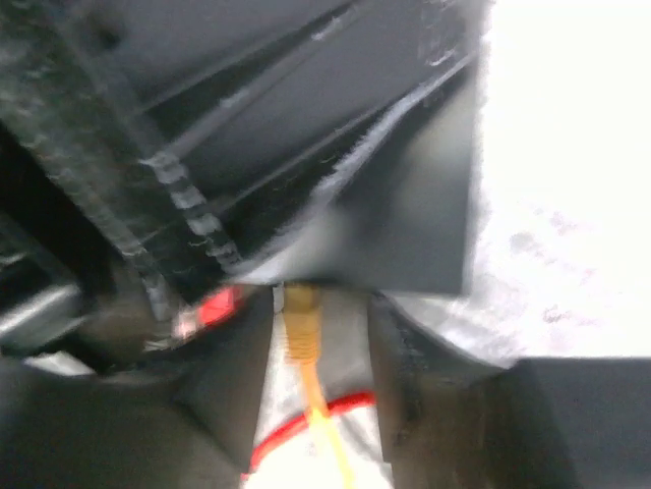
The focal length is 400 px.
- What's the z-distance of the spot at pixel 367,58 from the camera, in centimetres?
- 7.4 cm
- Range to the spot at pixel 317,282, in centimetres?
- 13.0 cm
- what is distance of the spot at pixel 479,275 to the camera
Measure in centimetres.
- 14.1 cm
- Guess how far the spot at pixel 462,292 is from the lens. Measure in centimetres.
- 14.3 cm
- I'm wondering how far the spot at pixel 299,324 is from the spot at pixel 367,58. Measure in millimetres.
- 91 mm
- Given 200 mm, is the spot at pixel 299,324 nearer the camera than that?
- Yes
